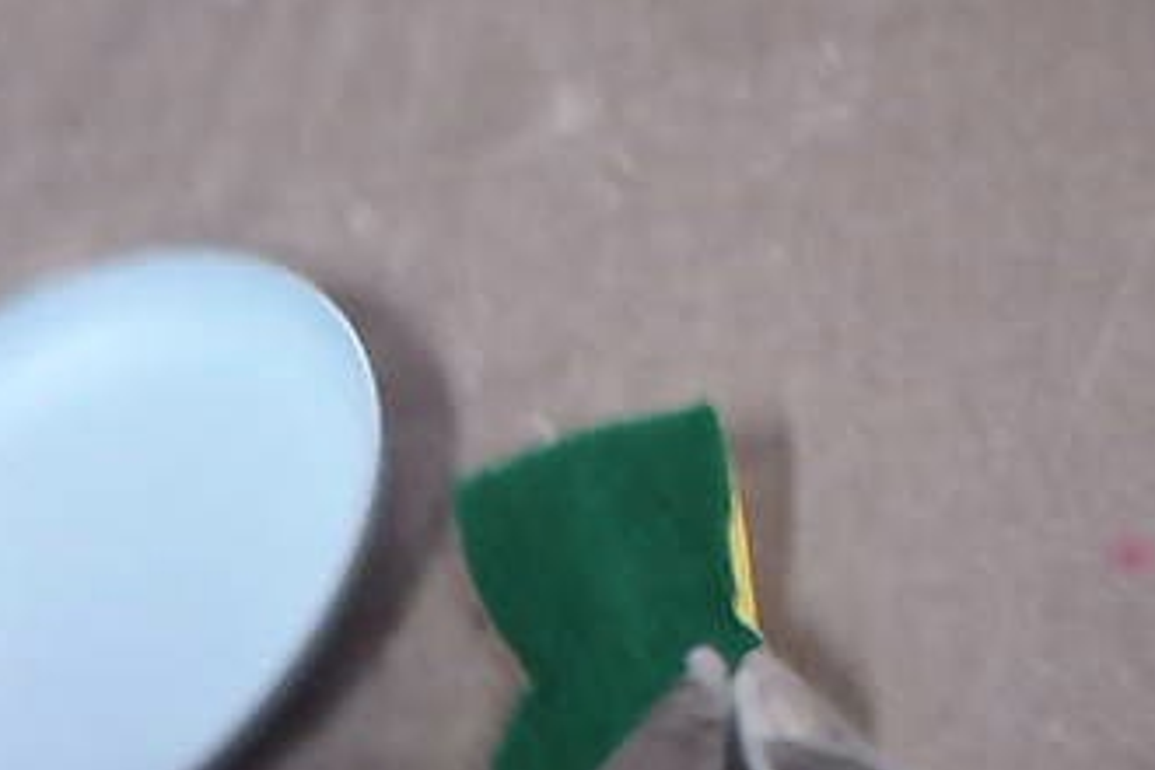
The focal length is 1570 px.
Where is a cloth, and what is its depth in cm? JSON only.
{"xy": [607, 596], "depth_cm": 34.5}
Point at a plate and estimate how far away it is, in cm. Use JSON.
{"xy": [36, 568], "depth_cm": 44.3}
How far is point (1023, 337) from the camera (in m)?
0.40
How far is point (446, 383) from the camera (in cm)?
44.6
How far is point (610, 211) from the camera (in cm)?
46.8
